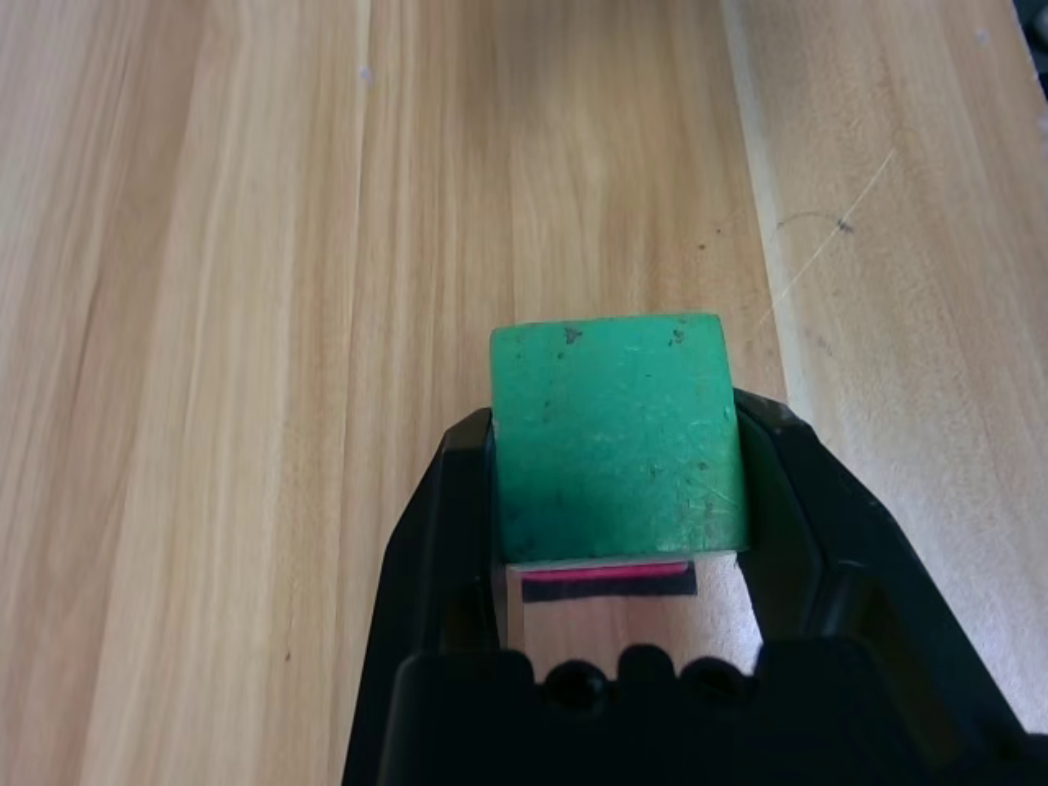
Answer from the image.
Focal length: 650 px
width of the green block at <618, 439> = 39 millimeters
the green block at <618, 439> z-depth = 104 millimeters
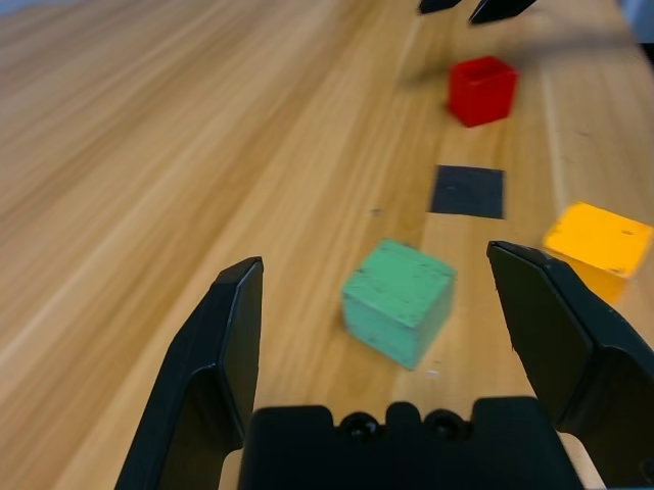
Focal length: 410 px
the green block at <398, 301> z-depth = 180 millimeters
